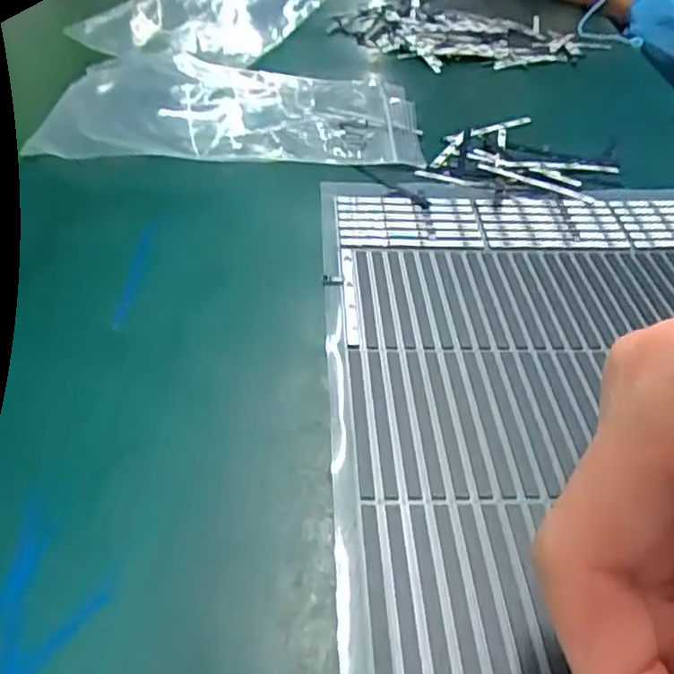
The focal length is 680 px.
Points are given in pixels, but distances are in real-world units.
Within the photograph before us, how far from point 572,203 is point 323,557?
21.3 cm

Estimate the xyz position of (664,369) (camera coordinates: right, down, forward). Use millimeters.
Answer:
(62, 6, 128)

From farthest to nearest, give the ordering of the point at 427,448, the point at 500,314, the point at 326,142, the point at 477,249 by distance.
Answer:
the point at 326,142 → the point at 477,249 → the point at 500,314 → the point at 427,448

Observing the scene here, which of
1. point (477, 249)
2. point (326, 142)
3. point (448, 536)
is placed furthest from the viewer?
point (326, 142)

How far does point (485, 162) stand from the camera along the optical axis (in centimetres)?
34.8

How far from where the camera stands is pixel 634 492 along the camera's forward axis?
0.126 metres

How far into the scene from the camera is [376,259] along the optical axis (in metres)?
0.277

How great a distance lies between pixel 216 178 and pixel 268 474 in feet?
0.564

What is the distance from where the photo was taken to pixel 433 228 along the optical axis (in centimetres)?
29.4

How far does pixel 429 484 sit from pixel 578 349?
0.084 metres

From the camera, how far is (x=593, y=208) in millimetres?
309

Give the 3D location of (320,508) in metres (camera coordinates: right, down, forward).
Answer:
(-0.004, 0.046, 0.182)

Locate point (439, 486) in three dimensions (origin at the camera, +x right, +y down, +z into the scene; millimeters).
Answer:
(29, 42, 190)

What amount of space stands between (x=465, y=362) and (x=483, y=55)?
12.73 inches

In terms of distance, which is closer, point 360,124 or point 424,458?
point 424,458

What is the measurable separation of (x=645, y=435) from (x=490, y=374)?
103 millimetres

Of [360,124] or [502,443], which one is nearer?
[502,443]

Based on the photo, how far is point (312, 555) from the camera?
0.174 metres

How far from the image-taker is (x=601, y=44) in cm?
51.4

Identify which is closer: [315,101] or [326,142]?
[326,142]

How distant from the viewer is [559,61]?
484 mm

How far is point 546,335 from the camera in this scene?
24.4 cm

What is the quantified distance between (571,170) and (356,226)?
126mm
